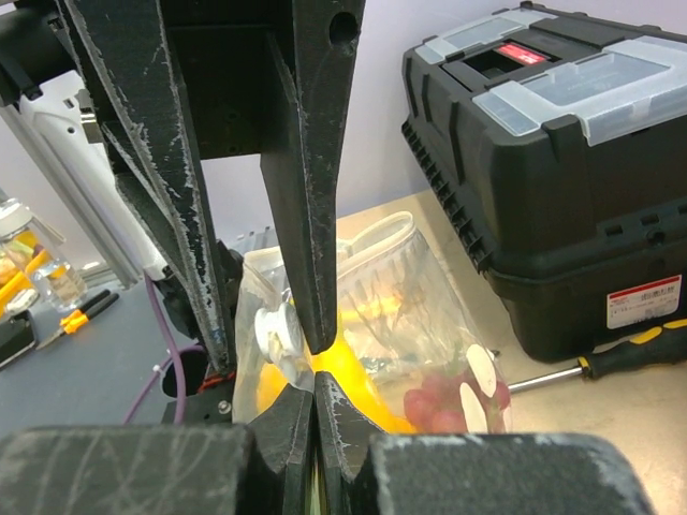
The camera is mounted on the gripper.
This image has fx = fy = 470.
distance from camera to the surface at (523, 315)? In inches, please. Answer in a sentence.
The range from the camera to the surface at (523, 315) is 15.0 in.
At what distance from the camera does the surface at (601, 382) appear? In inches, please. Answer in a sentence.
From where the picture was taken, the surface at (601, 382) is about 15.0 in away.
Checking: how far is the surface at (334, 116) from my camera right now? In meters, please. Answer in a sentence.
The estimated depth of the surface at (334, 116) from the camera is 0.115 m.
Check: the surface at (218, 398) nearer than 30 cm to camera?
no
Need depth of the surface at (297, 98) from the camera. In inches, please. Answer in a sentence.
Along the camera's viewing axis, the surface at (297, 98) is 4.4 in out.
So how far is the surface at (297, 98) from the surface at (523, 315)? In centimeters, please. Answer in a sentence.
A straight line from the surface at (297, 98) to the surface at (523, 315) would be 32.4 cm long.
